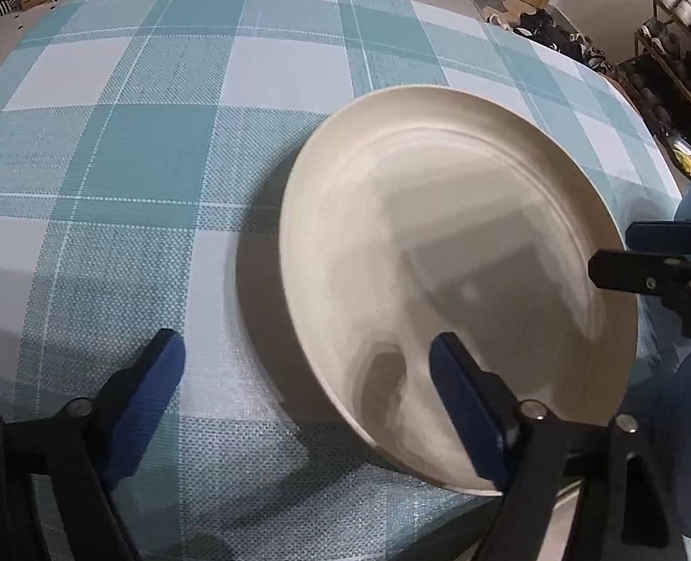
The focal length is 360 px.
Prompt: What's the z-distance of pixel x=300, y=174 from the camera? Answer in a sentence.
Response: The distance from the camera to pixel x=300, y=174 is 0.143 m.

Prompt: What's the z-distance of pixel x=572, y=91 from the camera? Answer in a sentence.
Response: The distance from the camera to pixel x=572, y=91 is 0.320 m.

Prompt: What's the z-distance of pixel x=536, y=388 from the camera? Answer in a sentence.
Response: The distance from the camera to pixel x=536, y=388 is 0.168 m.

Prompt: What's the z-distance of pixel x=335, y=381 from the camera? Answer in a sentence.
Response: The distance from the camera to pixel x=335, y=381 is 0.133 m.

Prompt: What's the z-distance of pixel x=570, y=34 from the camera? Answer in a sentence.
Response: The distance from the camera to pixel x=570, y=34 is 1.526 m.

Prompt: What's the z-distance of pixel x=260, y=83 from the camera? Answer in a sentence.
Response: The distance from the camera to pixel x=260, y=83 is 0.196 m.

